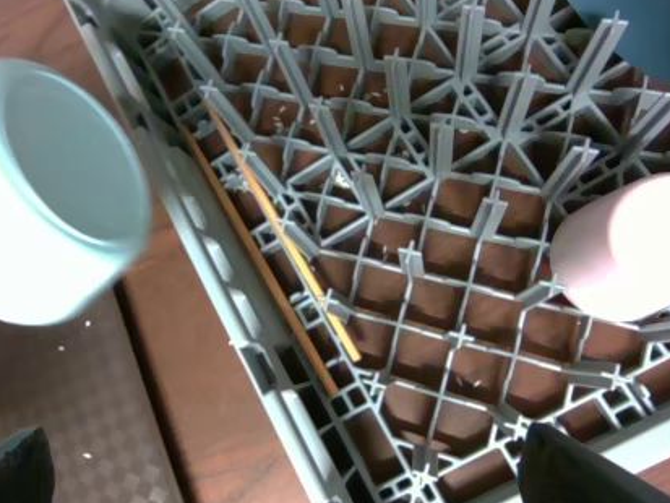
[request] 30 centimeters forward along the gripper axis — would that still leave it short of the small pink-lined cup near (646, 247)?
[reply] No
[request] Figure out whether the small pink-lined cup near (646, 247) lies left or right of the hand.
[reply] Right
